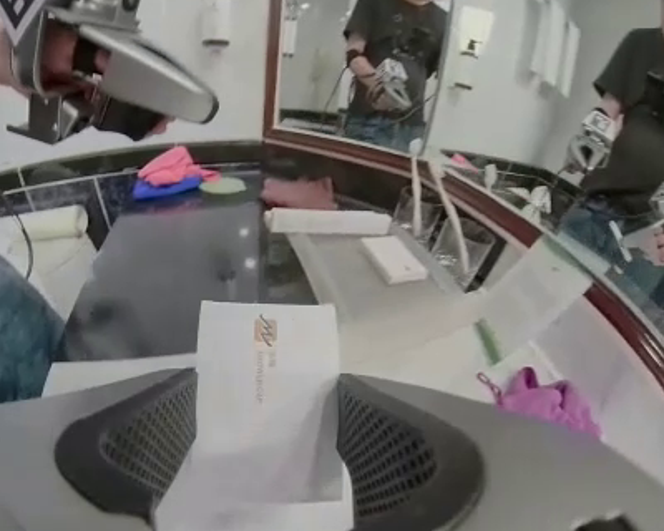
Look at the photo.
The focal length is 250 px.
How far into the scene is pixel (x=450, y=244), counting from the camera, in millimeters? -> 395 mm, roughly.
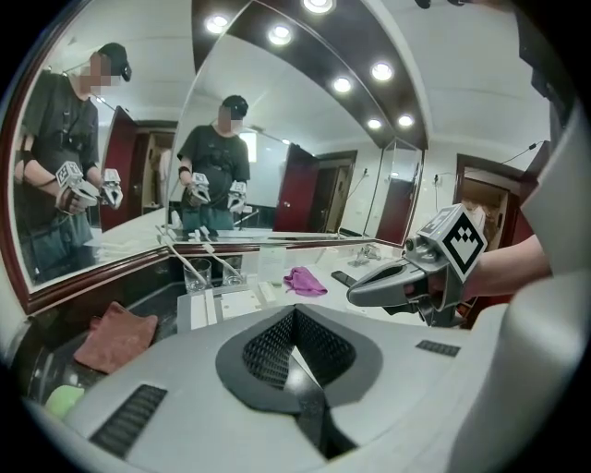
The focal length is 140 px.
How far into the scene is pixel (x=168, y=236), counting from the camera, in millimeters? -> 298 mm, roughly.
